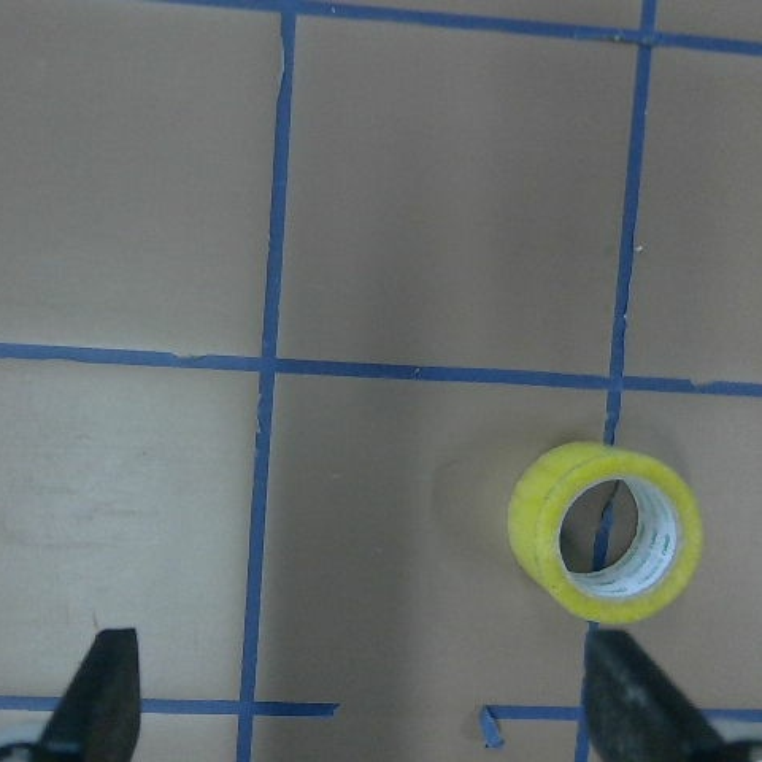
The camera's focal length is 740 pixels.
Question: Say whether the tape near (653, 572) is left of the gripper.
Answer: no

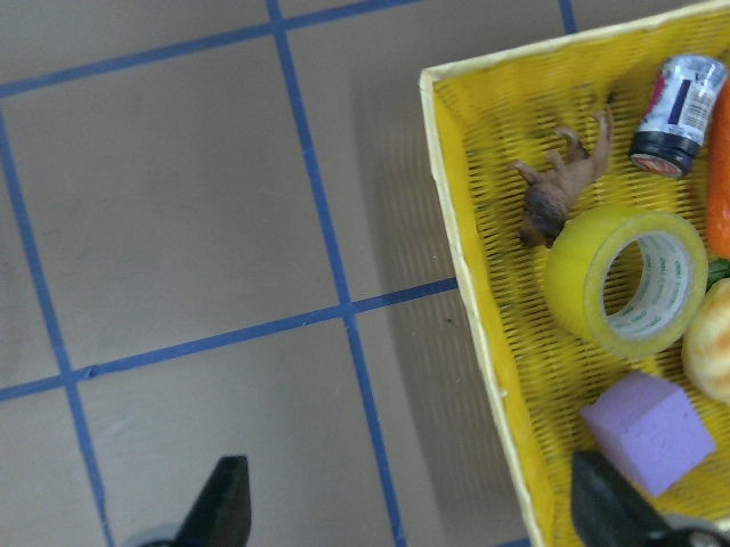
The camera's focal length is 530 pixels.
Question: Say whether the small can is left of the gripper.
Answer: no

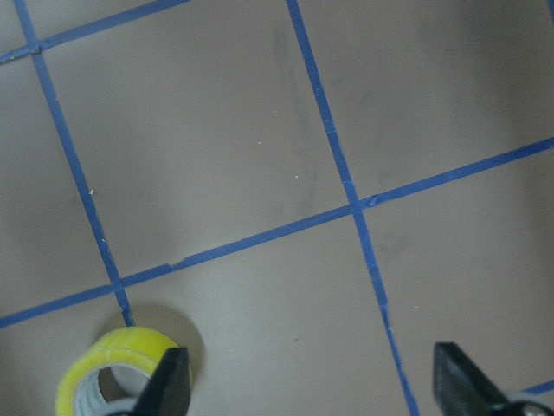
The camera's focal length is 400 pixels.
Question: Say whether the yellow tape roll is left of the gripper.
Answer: yes

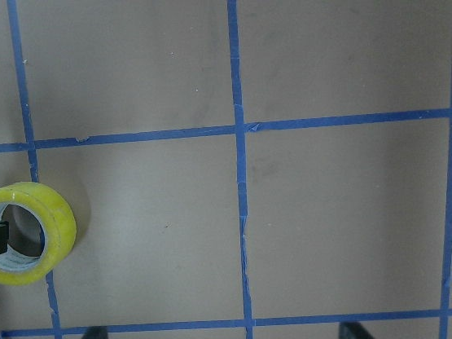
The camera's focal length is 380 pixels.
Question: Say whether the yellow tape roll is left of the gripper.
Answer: yes

